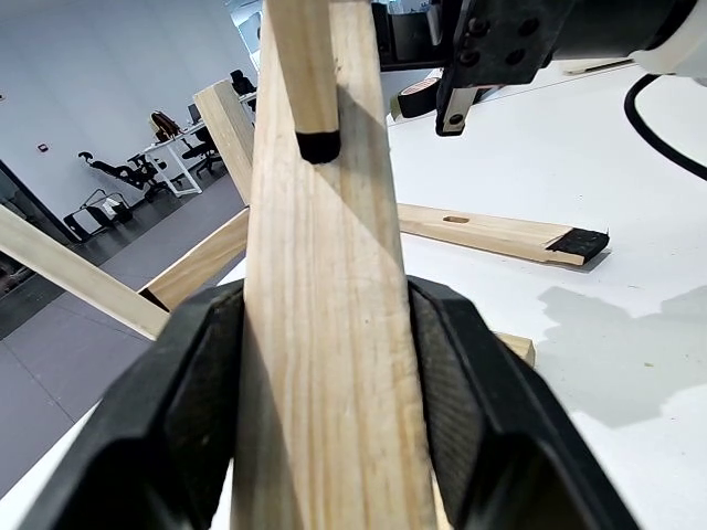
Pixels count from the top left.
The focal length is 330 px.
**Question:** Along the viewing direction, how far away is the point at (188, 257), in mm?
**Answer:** 319 mm

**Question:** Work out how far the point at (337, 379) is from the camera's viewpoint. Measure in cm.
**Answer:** 7.4 cm

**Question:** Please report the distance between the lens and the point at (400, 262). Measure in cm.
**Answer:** 8.6 cm

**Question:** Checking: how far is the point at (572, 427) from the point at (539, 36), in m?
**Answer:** 0.138 m

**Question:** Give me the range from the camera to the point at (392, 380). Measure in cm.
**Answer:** 7.4 cm

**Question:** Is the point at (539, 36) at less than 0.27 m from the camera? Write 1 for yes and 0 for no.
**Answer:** 1

